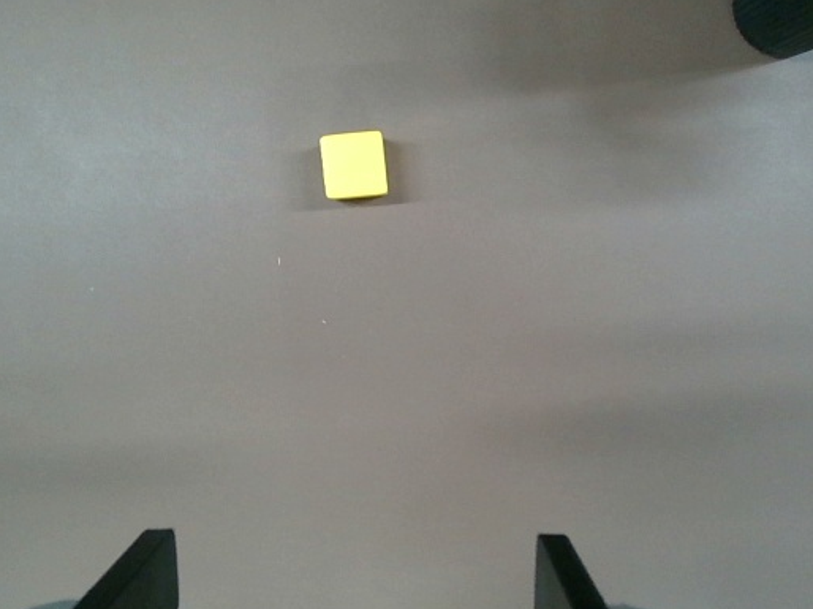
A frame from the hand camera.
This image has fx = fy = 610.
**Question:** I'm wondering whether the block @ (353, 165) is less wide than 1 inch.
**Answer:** No

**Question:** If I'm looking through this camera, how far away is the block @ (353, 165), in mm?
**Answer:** 490 millimetres

